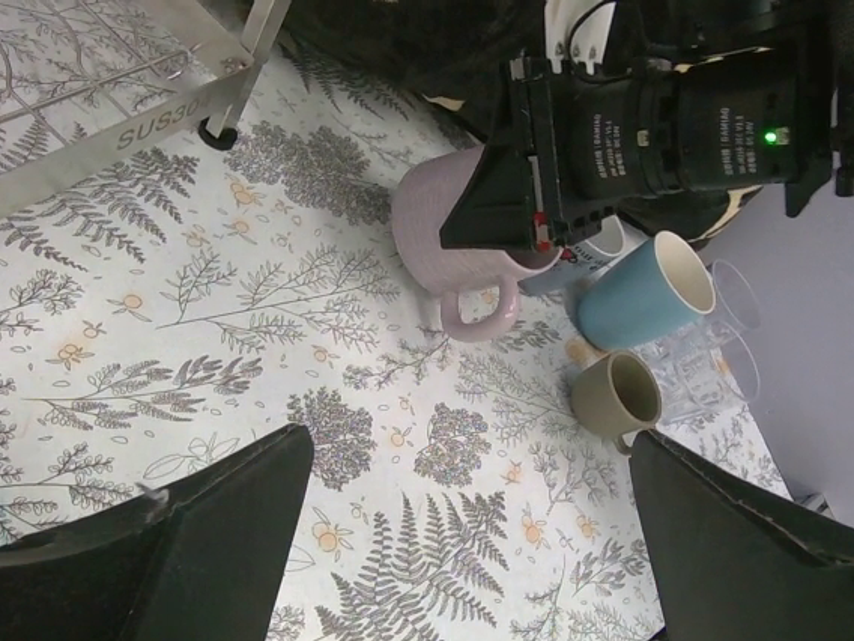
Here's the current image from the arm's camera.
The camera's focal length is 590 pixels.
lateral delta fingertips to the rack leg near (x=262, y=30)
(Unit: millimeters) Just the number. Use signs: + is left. 115
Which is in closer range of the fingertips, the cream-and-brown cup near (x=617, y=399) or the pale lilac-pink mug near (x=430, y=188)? pale lilac-pink mug
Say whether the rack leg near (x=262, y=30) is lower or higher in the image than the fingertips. Higher
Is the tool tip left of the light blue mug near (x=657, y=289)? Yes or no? Yes
